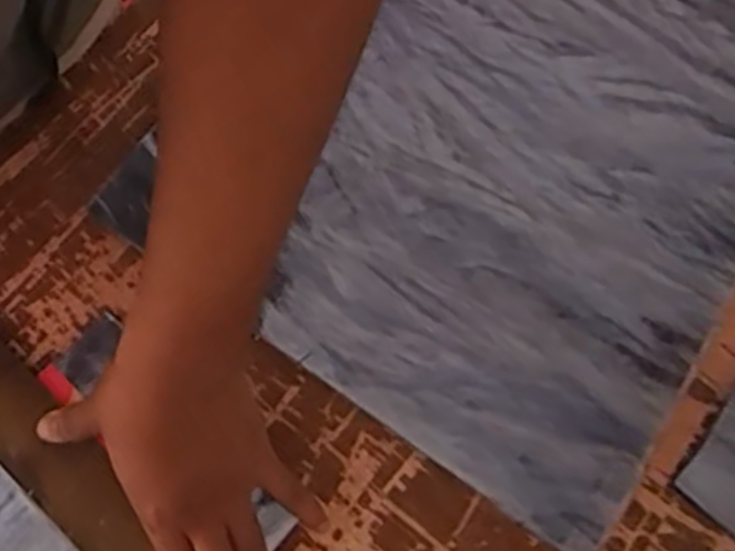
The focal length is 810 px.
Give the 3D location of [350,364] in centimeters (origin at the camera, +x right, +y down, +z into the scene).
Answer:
(-1.3, 5.5, 51.9)

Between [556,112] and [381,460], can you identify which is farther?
[556,112]

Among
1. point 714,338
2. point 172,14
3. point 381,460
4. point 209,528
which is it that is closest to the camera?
point 172,14

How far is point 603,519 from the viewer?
1.716 feet

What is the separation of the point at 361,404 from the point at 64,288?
20.2cm

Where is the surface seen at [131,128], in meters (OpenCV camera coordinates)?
(-0.164, -0.102, 0.537)

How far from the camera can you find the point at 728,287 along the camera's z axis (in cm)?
58.2

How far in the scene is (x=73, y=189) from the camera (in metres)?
0.515

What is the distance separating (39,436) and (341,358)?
190 mm

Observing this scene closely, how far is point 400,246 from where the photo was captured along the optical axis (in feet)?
1.778

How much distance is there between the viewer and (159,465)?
0.392 m

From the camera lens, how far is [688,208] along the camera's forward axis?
0.586 meters

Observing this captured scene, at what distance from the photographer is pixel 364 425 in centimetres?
51.6

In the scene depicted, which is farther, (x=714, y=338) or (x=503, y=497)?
(x=714, y=338)

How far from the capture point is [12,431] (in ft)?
1.512

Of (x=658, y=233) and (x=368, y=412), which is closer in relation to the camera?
(x=368, y=412)

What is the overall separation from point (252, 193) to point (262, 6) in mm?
74

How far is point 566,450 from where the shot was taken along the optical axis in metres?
0.527

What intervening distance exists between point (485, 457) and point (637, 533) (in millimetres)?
100

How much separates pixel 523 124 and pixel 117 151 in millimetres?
282

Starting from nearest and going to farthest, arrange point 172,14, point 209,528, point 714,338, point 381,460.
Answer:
point 172,14 → point 209,528 → point 381,460 → point 714,338

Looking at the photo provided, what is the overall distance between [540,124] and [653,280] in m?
0.126

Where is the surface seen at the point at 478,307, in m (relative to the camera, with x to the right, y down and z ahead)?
(0.068, 0.019, 0.542)
